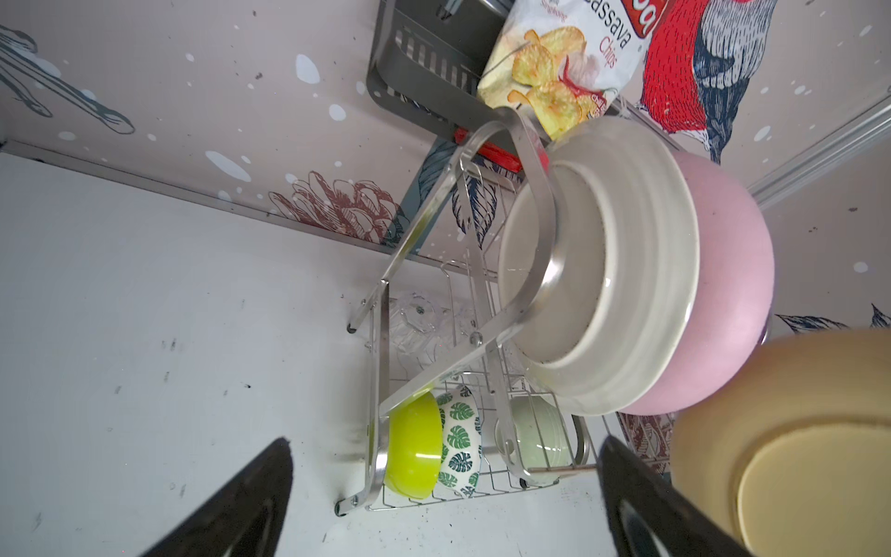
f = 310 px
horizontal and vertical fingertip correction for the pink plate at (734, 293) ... 0.159 m to the right; 0.002 m up
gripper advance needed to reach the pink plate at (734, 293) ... 0.083 m
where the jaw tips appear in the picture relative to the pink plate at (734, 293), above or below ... below
